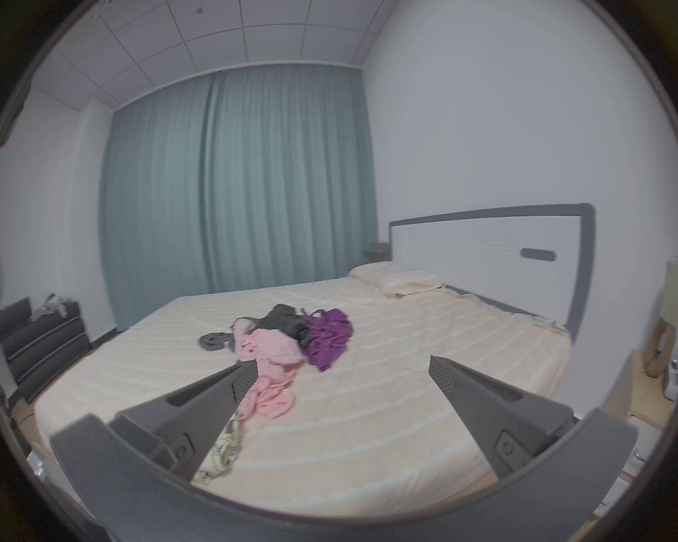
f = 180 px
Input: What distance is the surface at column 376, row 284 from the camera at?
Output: In this image, the depth of the surface at column 376, row 284 is roughly 110.5 cm.
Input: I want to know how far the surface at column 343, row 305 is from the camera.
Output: The surface at column 343, row 305 appears at a camera distance of 93.7 cm.
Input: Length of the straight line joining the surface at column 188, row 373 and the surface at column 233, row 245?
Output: The direct distance between the surface at column 188, row 373 and the surface at column 233, row 245 works out to 140.9 cm.
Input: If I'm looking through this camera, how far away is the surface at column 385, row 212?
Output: In this image, the depth of the surface at column 385, row 212 is roughly 173.9 cm.
